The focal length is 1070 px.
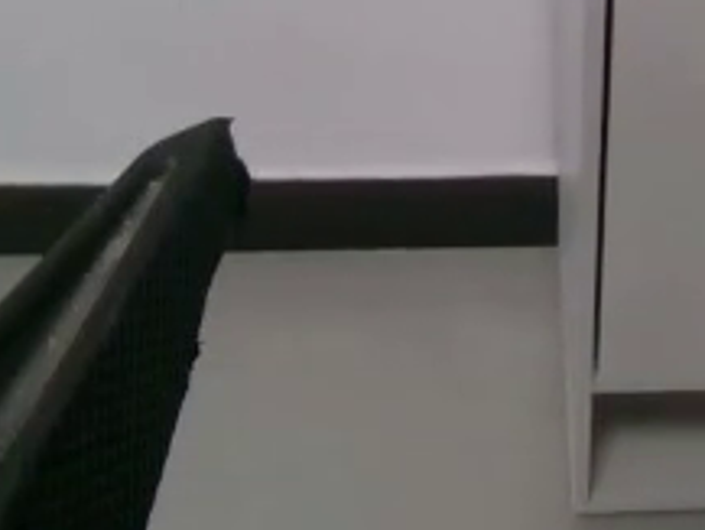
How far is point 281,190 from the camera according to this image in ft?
2.556

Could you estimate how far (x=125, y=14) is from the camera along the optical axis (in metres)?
0.706

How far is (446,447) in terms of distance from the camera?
691 mm

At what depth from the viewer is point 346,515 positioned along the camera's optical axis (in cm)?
67.1

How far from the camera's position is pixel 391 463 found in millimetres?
689

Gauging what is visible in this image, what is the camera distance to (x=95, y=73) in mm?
739

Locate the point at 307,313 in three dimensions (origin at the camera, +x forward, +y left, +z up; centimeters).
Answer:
(77.5, 2.9, -3.4)

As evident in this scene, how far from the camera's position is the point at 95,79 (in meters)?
0.743

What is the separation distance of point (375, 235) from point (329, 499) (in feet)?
0.681

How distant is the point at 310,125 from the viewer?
2.458ft

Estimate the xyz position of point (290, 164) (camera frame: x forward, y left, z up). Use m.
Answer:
(0.771, 0.041, 0.073)

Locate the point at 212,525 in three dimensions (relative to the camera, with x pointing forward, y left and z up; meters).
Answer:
(0.679, 0.081, -0.157)

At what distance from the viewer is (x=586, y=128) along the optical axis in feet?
1.411

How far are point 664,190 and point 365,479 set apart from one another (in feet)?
1.036
